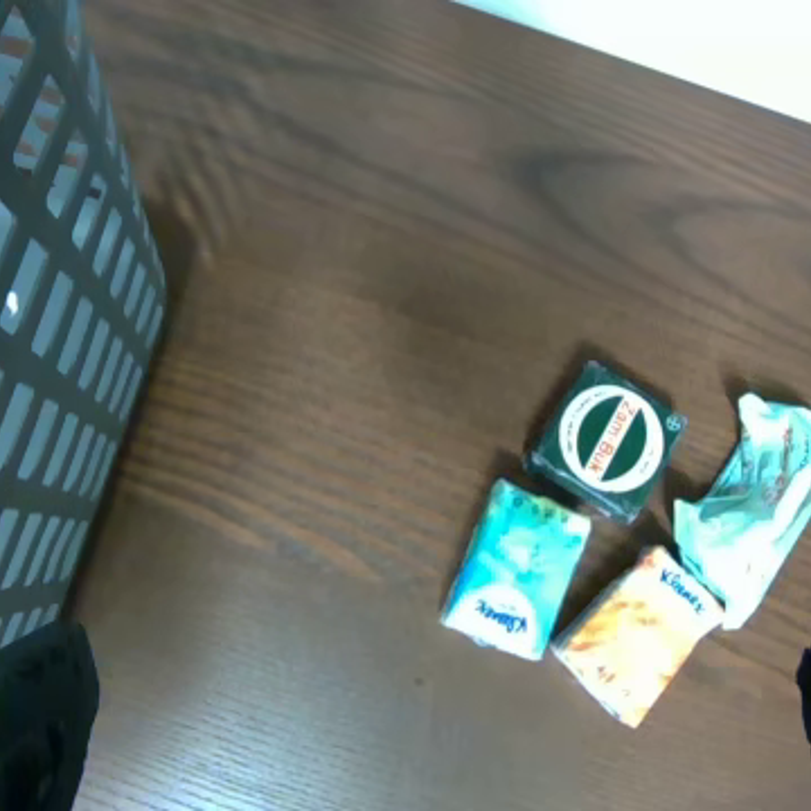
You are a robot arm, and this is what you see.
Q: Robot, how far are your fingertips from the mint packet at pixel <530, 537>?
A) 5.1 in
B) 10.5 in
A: B) 10.5 in
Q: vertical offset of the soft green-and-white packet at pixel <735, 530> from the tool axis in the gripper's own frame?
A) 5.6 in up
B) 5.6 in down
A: B) 5.6 in down
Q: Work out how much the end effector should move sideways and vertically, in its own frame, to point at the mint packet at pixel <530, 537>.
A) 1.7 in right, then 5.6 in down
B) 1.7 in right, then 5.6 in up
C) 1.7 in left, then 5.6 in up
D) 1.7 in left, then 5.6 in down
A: A) 1.7 in right, then 5.6 in down
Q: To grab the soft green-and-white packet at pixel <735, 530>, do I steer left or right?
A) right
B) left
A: A) right
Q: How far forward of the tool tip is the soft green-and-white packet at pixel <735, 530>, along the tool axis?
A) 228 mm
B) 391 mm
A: A) 228 mm
